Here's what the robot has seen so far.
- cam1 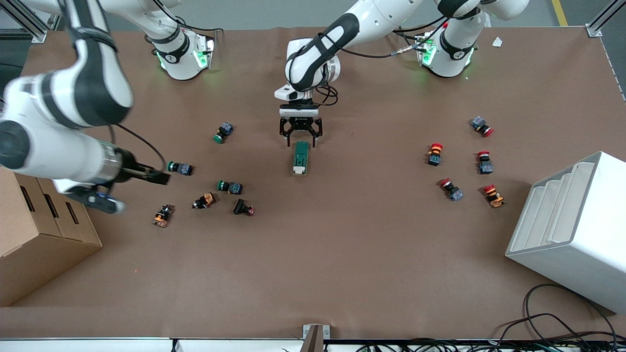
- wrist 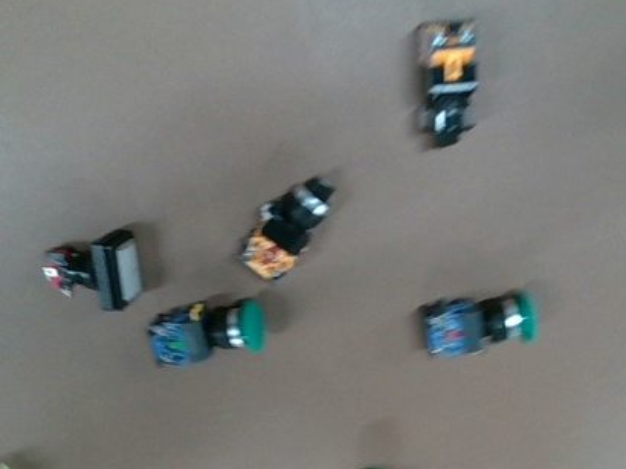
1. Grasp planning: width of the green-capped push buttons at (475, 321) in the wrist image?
About 3.5 cm.
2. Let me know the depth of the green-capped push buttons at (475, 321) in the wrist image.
About 42.4 cm.
